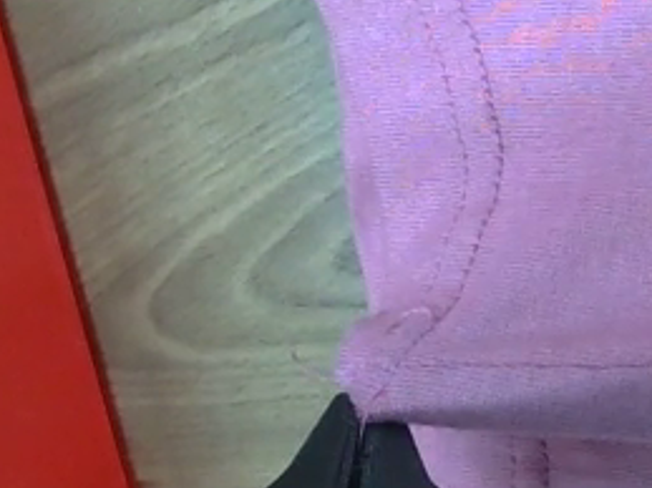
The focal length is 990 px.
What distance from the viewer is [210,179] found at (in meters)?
0.198

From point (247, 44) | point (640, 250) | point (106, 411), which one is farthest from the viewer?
point (106, 411)

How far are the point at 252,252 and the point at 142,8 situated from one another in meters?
0.054

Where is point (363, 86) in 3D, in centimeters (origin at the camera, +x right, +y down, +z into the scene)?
(0.6, -2.5, 15.7)

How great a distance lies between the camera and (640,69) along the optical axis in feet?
0.429

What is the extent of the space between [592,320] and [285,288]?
0.068m

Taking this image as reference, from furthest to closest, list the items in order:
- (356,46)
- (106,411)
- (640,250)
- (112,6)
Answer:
1. (106,411)
2. (112,6)
3. (356,46)
4. (640,250)

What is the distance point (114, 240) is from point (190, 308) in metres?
0.026

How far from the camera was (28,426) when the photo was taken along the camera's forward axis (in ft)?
0.692

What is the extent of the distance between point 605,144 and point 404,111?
0.108 feet

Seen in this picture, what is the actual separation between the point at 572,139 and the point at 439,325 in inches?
1.36

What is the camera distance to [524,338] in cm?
14.4

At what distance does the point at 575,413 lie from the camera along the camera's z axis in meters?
0.143

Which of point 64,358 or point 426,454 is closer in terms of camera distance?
point 426,454

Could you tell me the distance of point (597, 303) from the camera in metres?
0.138

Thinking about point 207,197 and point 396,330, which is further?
point 207,197

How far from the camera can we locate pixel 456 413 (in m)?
0.145

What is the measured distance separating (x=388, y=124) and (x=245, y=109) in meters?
0.042

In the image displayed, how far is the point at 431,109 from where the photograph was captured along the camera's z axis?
0.150m

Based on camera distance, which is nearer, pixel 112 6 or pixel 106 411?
pixel 112 6

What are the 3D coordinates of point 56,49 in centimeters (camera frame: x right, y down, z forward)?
(-5.8, -4.2, 22.1)

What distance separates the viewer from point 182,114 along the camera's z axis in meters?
0.199

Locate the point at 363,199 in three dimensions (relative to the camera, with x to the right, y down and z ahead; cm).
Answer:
(0.6, -0.7, 16.3)
